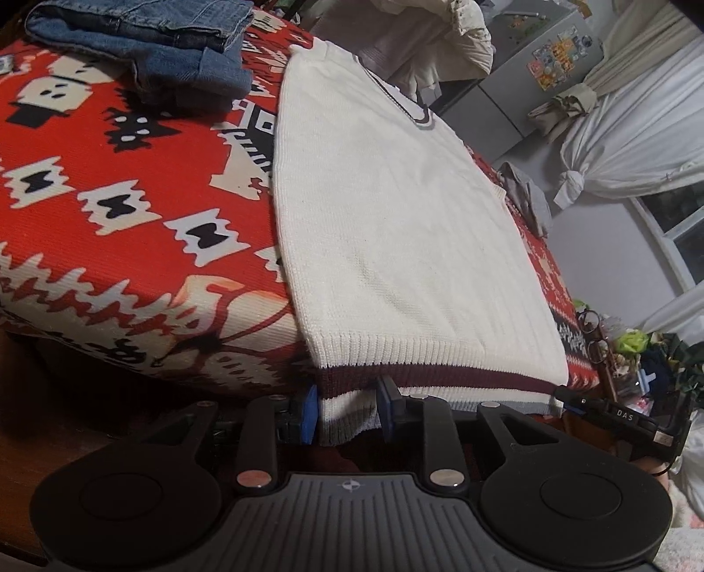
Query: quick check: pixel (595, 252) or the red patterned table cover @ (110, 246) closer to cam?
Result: the red patterned table cover @ (110, 246)
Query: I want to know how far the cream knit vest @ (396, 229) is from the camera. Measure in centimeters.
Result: 22.4 cm
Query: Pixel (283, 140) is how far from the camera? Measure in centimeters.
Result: 18.9 cm
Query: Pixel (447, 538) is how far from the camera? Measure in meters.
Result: 0.044 m
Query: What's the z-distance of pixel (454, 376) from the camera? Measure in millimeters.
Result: 205 mm
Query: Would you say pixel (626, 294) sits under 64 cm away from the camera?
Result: no
